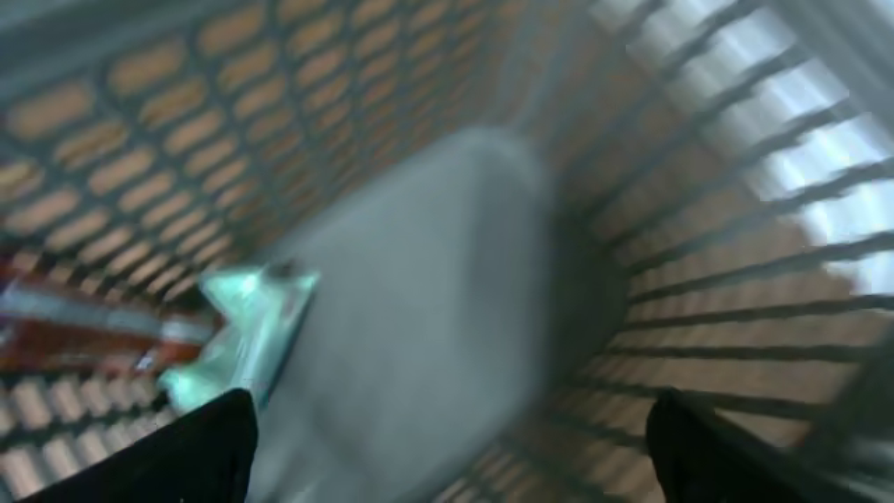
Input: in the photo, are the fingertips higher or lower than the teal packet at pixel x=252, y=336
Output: lower
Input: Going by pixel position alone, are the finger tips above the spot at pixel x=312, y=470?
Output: yes
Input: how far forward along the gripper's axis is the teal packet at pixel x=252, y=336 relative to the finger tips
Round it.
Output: 0.18 m
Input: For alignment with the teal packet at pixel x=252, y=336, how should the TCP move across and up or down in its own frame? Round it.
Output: left: 0.14 m; down: 0.12 m
